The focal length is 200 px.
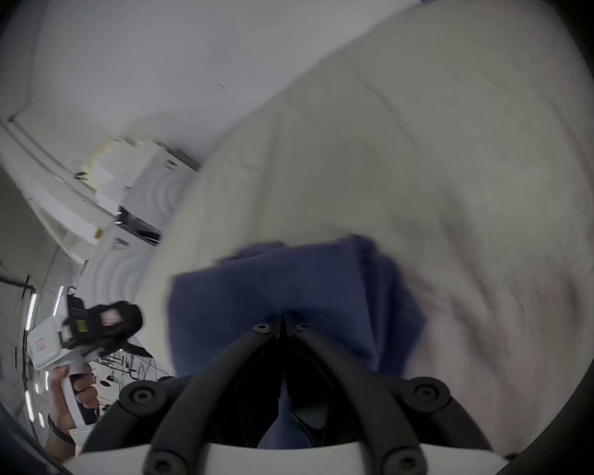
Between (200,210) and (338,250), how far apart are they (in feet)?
1.61

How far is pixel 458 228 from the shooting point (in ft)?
0.32

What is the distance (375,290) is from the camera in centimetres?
11.0

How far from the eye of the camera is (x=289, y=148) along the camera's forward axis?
306mm

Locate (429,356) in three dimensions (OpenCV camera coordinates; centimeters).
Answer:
(7.3, 6.5, 8.0)

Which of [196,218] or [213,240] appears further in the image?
[196,218]

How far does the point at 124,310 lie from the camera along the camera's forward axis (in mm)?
167

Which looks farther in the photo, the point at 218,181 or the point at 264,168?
the point at 218,181

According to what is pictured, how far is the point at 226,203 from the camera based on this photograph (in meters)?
0.38

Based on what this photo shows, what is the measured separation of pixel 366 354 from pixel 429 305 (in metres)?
0.04

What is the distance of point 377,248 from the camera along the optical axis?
0.13 meters

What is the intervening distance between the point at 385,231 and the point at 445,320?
0.243ft

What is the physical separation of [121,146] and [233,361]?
5.205ft

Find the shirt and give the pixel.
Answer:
(288, 293)

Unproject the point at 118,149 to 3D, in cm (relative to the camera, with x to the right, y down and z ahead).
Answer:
(-119.7, -58.2, 87.1)

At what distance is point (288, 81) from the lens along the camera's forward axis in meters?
0.85

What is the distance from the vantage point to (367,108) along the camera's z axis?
0.21 m
